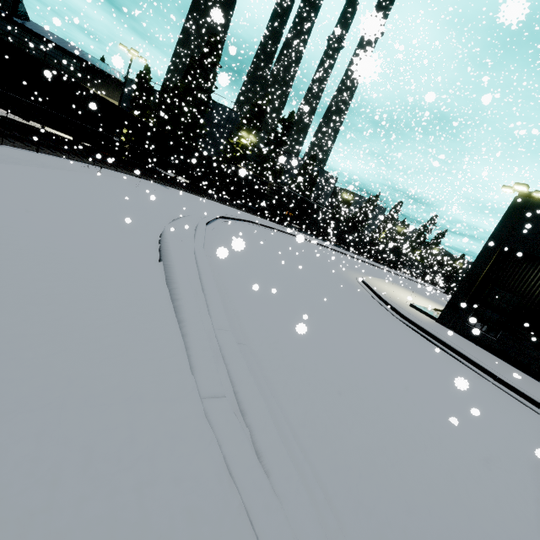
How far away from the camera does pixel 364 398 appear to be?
5.04m

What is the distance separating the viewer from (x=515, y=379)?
10617 millimetres

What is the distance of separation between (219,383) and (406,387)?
496cm

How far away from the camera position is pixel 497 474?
459 cm

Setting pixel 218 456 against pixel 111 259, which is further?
pixel 111 259

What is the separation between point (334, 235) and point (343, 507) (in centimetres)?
4592

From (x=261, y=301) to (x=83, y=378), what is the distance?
16.7 feet

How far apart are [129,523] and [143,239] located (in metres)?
6.57

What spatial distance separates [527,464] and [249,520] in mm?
6486

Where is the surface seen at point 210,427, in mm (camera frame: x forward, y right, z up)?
(2734, -602, -1594)

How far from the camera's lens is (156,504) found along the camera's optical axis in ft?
6.41

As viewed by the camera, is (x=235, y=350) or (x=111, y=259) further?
(x=111, y=259)

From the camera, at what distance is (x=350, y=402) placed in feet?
15.4

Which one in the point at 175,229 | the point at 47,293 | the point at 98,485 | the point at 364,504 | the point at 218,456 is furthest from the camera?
the point at 175,229

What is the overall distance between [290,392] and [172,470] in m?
2.37

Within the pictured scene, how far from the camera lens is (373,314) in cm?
1190

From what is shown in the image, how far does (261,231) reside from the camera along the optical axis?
77.7ft

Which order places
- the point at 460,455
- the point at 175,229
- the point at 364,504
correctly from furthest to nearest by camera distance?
the point at 175,229
the point at 460,455
the point at 364,504

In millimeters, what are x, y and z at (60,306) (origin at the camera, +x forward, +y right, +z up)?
(3461, -2688, -470)

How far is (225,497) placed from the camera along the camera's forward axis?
2.20m

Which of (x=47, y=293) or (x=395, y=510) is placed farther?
(x=47, y=293)

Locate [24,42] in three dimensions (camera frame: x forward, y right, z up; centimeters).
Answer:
(2548, -2314, 2146)

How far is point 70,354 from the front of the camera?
2846 mm
